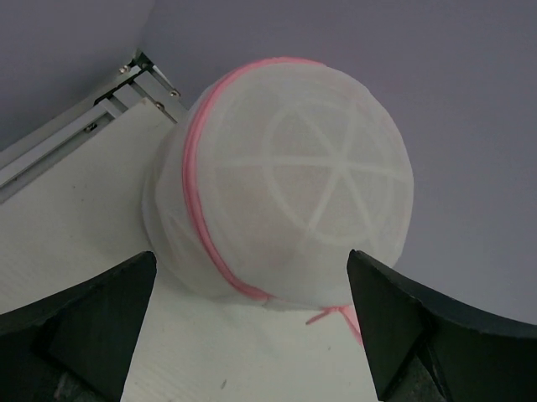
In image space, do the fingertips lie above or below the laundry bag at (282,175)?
below
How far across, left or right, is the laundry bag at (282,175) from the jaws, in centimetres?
right: 1.3 cm
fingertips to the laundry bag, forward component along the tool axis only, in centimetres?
around 5.0 cm
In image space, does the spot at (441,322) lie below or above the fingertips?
below
